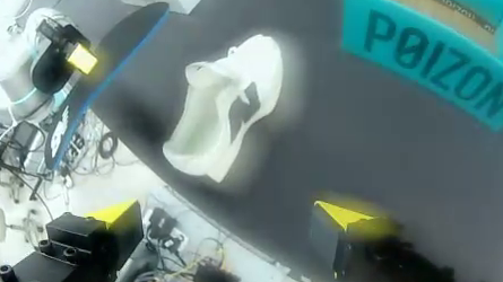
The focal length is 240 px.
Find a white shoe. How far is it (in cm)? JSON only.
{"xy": [233, 90], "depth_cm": 35.1}
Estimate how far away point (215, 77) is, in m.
0.33
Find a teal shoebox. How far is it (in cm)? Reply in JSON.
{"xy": [407, 37], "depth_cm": 28.2}
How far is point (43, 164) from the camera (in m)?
1.57
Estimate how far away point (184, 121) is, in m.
0.38
